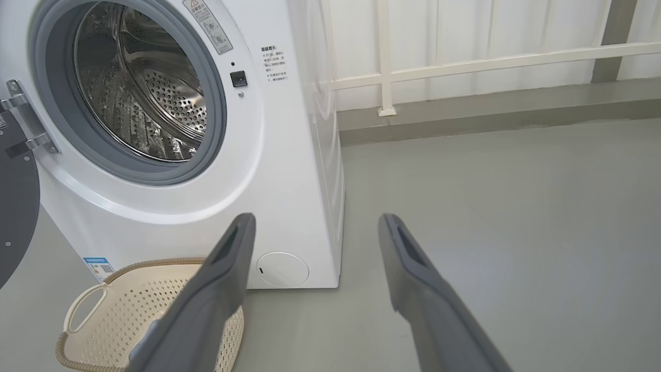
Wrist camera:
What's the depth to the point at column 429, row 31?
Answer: It's about 46.9 inches away.
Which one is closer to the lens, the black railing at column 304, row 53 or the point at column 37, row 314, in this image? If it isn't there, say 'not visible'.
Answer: not visible
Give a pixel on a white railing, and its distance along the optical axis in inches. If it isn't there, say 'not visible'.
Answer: column 504, row 58, 47.0 inches
